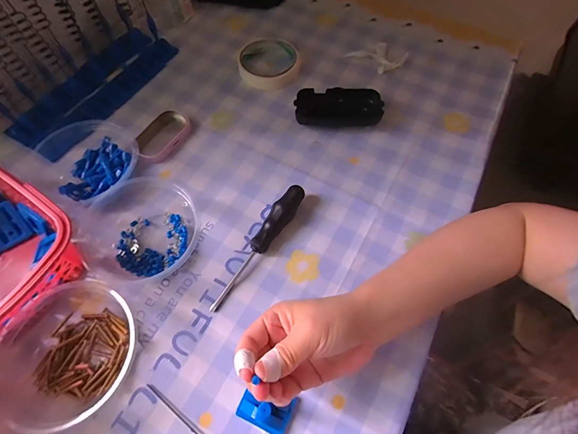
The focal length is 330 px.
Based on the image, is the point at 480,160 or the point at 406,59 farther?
the point at 406,59

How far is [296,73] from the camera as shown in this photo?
18.67 inches

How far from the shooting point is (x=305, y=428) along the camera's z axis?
289 millimetres

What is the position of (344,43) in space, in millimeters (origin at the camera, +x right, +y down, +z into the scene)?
(88, -273, 522)

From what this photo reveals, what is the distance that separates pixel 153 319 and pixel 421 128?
0.397 m

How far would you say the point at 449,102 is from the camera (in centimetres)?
46.3

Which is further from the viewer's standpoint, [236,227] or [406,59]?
[406,59]

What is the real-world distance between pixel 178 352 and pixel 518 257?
33.2 cm

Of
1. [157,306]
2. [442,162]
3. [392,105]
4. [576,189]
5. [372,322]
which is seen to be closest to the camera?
[372,322]

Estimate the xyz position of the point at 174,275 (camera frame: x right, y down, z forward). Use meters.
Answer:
(-0.121, 0.062, 0.352)

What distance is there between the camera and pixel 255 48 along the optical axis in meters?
0.493

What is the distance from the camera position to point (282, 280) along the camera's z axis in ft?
1.143

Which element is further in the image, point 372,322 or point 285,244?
point 285,244

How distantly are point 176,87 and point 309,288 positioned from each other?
1.133 feet

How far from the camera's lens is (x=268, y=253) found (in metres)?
0.364

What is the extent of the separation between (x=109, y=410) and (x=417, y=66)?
1.866 feet

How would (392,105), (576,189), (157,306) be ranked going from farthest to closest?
1. (576,189)
2. (392,105)
3. (157,306)

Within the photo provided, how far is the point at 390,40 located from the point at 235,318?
473mm

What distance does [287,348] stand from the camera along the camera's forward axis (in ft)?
0.779

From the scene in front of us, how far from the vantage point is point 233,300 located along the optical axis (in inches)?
13.33

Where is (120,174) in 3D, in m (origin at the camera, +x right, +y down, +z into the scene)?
(-0.195, -0.050, 0.384)

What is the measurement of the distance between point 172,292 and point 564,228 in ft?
1.235

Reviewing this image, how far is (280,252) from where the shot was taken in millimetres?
363
